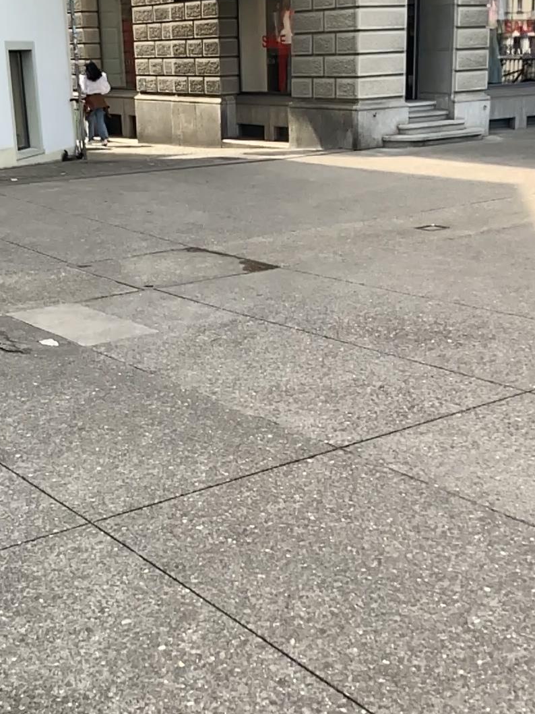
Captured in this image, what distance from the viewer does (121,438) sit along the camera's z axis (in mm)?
4299

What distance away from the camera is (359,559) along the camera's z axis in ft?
10.7

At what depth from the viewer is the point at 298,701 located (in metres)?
2.54

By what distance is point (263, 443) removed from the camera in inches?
166

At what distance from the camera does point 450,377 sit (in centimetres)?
493

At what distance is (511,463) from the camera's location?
3.95 m

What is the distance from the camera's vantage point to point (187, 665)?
8.85 ft

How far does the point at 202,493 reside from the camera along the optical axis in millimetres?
3764
